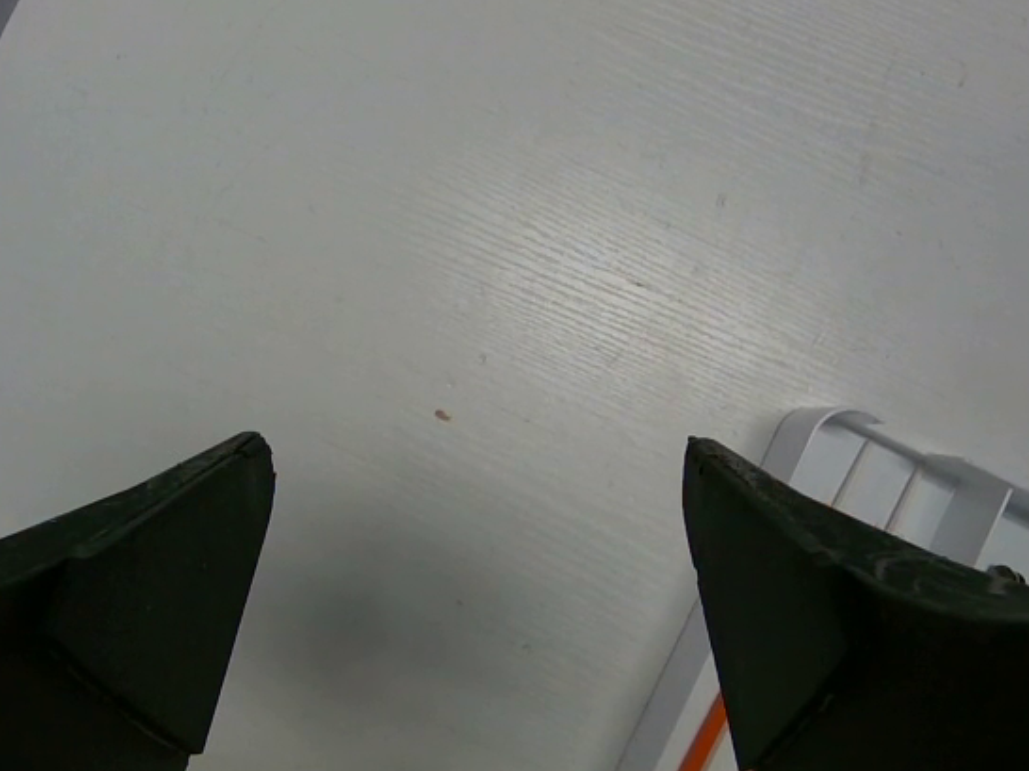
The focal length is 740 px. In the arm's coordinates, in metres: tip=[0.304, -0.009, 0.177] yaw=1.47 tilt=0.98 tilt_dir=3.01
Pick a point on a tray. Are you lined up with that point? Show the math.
Tray: pixel (854, 455)
Going straight down, the gripper lands at: (474, 444)
Error right in the image ~ 0.161 m
Error up in the image ~ -0.005 m
Image right, in the arm's axes = (cos(yaw), sin(yaw)) = (cos(1.47), sin(1.47)) = (0.101, 0.995)
Image up, in the arm's axes = (-sin(yaw), cos(yaw)) = (-0.995, 0.101)
Move = error right * image right + error up * image up = 0.161 * (0.101, 0.995) + (-0.005) * (-0.995, 0.101) = (0.021, 0.160) m
Target = tip + move = (0.304, -0.009) + (0.021, 0.160) = (0.325, 0.151) m
Length of the move = sqrt(0.021**2 + 0.160**2) = 0.161 m
Lined up (within 0.02 m)? 0.161 >= 0.02, so no
